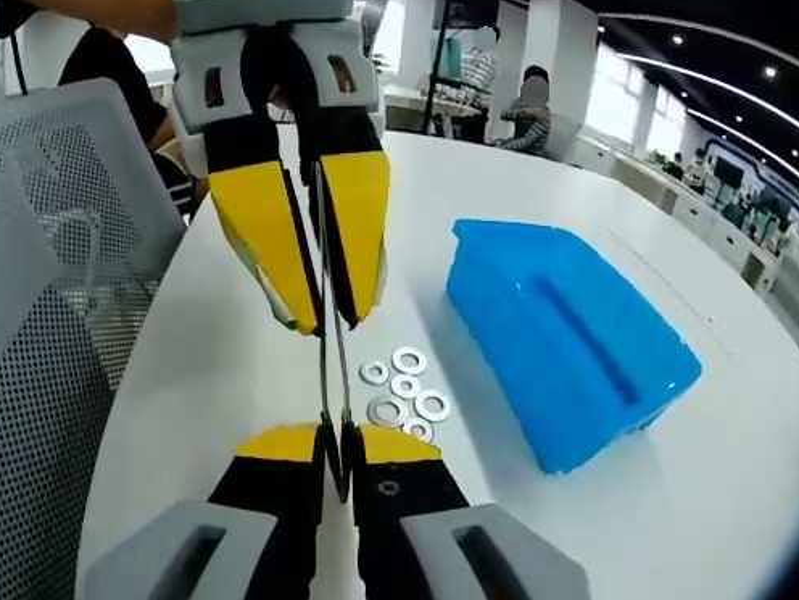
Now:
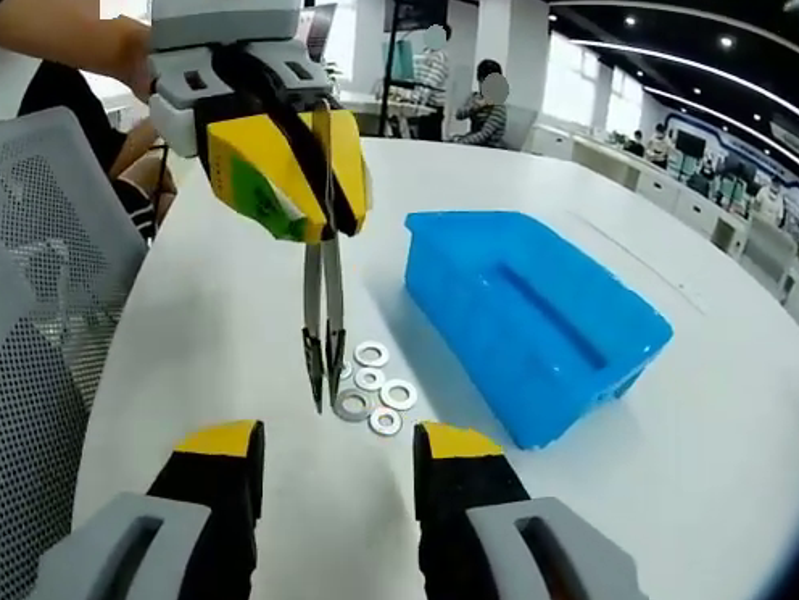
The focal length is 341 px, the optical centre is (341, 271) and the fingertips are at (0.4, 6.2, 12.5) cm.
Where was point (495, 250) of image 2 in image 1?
[538, 265]
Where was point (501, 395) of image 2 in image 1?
[534, 417]
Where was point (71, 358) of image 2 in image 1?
[95, 329]
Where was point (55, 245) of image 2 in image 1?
[89, 214]
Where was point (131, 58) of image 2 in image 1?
[169, 27]
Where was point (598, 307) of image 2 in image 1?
[633, 335]
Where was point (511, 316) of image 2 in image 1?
[550, 336]
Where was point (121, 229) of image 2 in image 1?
[159, 203]
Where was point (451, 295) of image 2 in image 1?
[492, 308]
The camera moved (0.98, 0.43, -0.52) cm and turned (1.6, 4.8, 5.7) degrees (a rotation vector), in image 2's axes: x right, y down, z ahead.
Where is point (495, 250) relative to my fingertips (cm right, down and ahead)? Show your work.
Same point in image 1: (538, 265)
Lens distortion: too large to triangulate
Depth: about 26.5 cm
Right of the camera: about 12.9 cm
Down from the camera: about -1.8 cm
From the fingertips = (right, down, depth) - fingertips = (12.9, -1.8, 26.5) - (0.4, 6.2, 12.5) = (12.5, -8.0, 14.0) cm
Between the fingers? no
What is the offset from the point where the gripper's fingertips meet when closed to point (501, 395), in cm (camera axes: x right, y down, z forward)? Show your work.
Same point in image 1: (534, 417)
Lens distortion: too large to triangulate
Depth: about 14.6 cm
Right of the camera: about 7.9 cm
Down from the camera: about 6.1 cm
From the fingertips = (right, down, depth) - fingertips = (7.9, 6.1, 14.6) - (0.4, 6.2, 12.5) = (7.5, -0.1, 2.1) cm
Between the fingers? no
